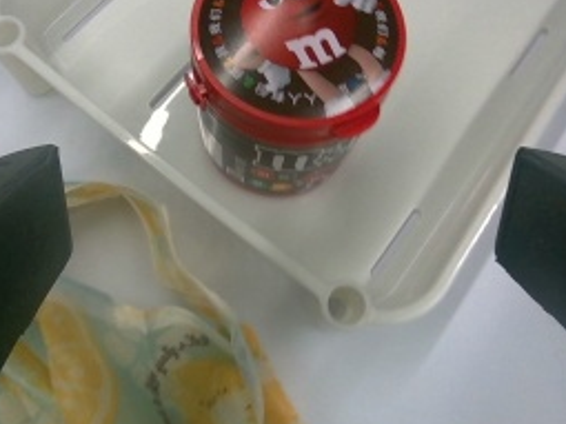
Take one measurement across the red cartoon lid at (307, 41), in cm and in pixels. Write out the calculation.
Actual size ≈ 6.2 cm
Endpoints: (191, 37), (404, 45)
Size in the image = √((404 − 191)² + (45 − 37)²) = 213 px
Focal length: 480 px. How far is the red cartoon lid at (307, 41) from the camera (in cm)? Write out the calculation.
Depth = focal length × actual size / size in the image = 480 × 6.2 / 213 = 14.0 cm
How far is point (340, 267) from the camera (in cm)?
19.7
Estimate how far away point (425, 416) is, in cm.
18.3
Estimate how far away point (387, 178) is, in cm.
21.0
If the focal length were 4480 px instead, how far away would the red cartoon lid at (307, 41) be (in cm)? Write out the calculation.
Depth = focal length × actual size / size in the image = 4480 × 6.2 / 213 = 130.4 cm
